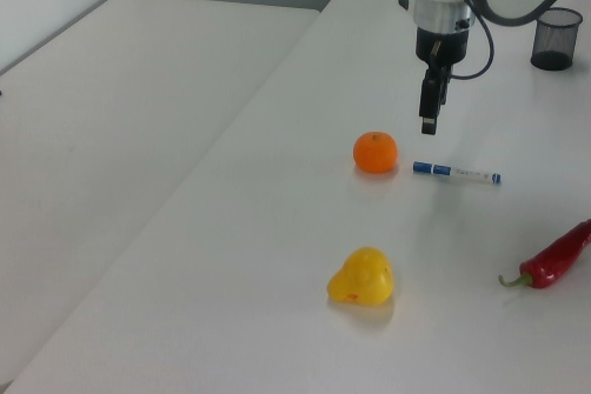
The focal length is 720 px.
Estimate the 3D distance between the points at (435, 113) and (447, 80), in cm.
5.8
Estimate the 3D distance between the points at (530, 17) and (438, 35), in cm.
18.7
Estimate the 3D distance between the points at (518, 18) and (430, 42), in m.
0.170
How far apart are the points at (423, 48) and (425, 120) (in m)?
0.109
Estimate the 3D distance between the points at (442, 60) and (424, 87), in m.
0.047
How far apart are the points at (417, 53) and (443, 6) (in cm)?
9.8
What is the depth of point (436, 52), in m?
1.030
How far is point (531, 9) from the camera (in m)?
0.866
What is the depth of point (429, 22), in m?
1.002
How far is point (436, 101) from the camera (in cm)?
103.9
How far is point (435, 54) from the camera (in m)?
1.033
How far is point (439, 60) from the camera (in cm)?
103.6
